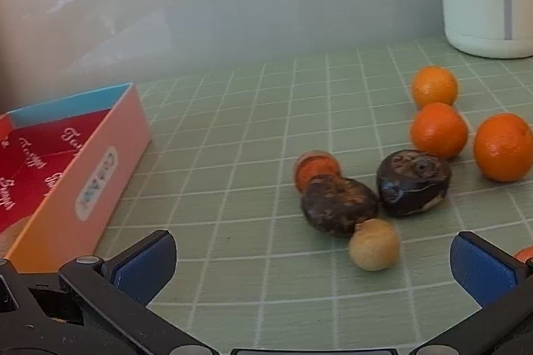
**Question:** Of the two objects the orange fruit at x=504, y=139 and the small round tan fruit at x=375, y=241, which is shorter lengthwise in real life?
**Answer:** the small round tan fruit

**Question:** Which way along the image's horizontal axis does the small round tan fruit at x=375, y=241 need to go to meet the colourful box at x=32, y=192? Reply with left or right.
**Answer:** left

**Question:** Is the small round tan fruit at x=375, y=241 farther from or closer to the camera than the colourful box at x=32, y=192? State which.
**Answer:** closer

